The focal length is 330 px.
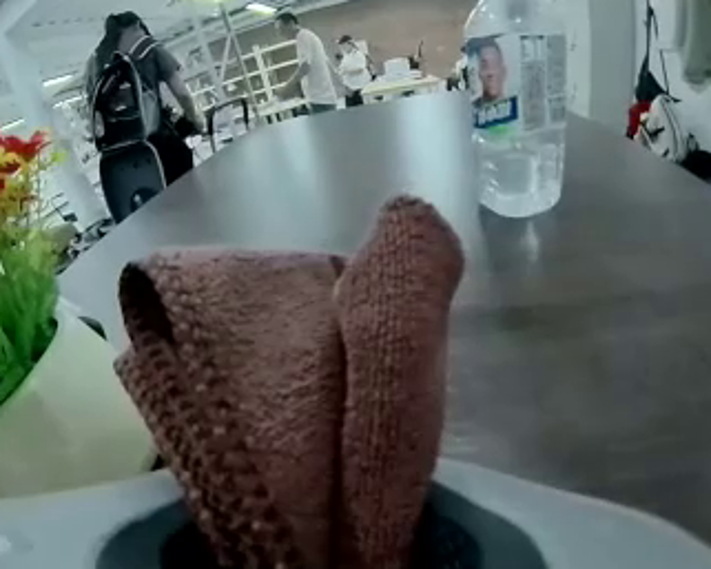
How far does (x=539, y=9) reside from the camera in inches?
7.20

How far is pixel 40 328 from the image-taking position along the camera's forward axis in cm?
11.7

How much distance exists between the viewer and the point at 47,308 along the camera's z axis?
12.1cm

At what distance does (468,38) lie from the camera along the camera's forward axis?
216 millimetres

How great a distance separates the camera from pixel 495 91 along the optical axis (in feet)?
0.720

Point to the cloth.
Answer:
[304,373]

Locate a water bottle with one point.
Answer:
(517, 85)

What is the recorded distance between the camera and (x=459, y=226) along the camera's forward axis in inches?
10.95
